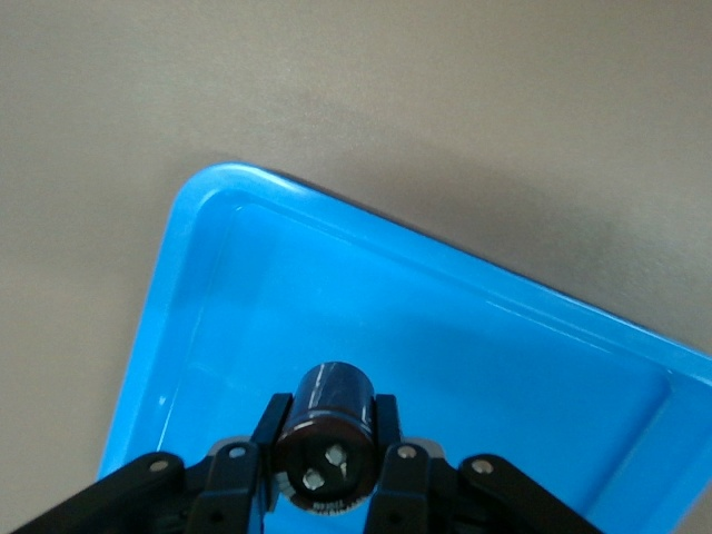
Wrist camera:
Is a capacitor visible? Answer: yes
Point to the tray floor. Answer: 445,333
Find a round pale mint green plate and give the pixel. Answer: I can't see the round pale mint green plate here.
